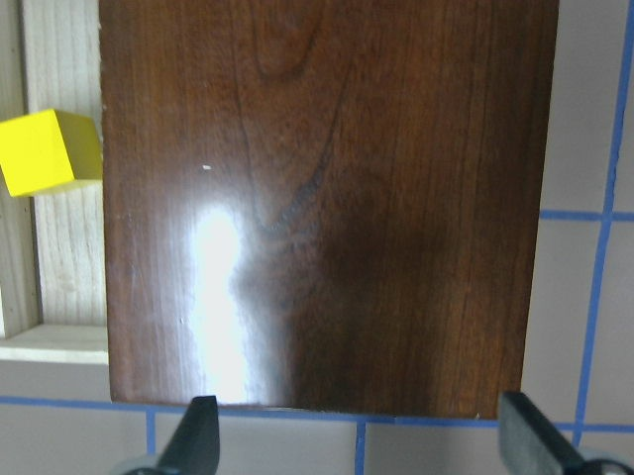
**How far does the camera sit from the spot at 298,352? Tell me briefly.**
The camera is separated from the spot at 298,352 by 28.7 cm.

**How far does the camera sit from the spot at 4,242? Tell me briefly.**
The camera is separated from the spot at 4,242 by 34.6 cm.

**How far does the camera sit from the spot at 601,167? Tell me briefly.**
The camera is separated from the spot at 601,167 by 46.9 cm.

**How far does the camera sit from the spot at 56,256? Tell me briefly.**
The camera is separated from the spot at 56,256 by 37.6 cm.

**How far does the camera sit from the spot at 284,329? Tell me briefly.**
The camera is separated from the spot at 284,329 by 28.5 cm.

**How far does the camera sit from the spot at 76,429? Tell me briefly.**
The camera is separated from the spot at 76,429 by 53.1 cm.

